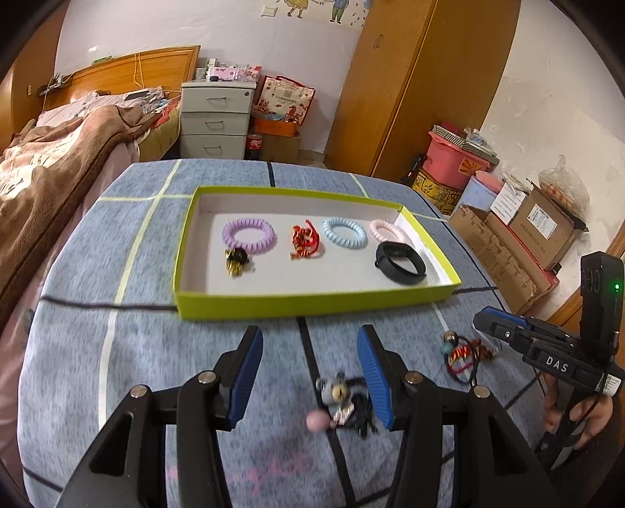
Is pixel x=401, y=172 less than 50 cm out from the lens? Yes or no?
no
Is pixel x=363, y=361 less than 20 cm out from the lens? Yes or no?
yes
Is pixel x=202, y=143 less than 200 cm out from the lens? Yes or no?
yes
Is pixel x=310, y=185 less than 60 cm out from the lens? Yes or no?
yes
Is pixel x=319, y=94 less than 340 cm out from the lens? Yes or no?
yes
Is pixel x=354, y=363 less than 30 cm out from the lens? Yes or no?
yes
